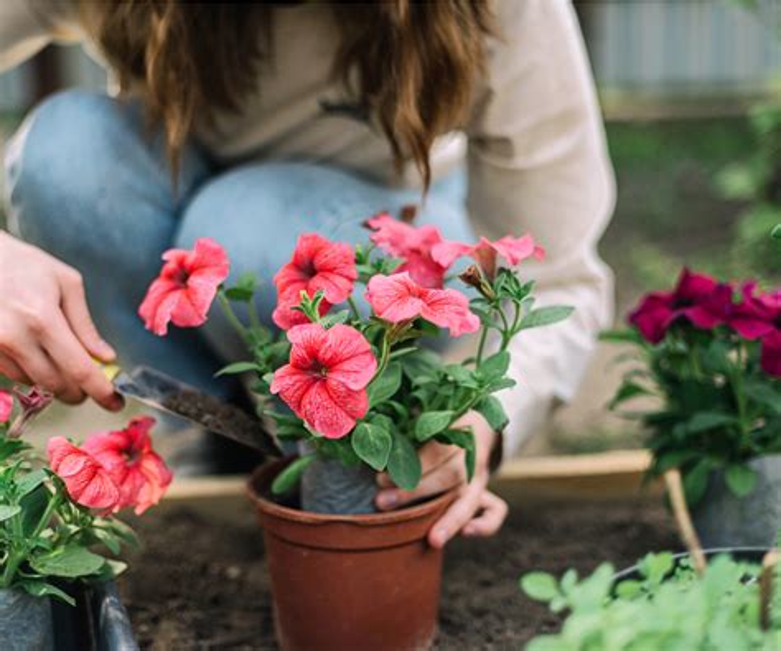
The length of the pink flower cluster at (112,468) is about 0.08 m.
The depth at the pot rim at (340,518) is 1.21 m.
The pink flower cluster at (112,468) is at a depth of 1.19 m.
The longest side of the pot rim at (340,518) is approximately 0.14 m.
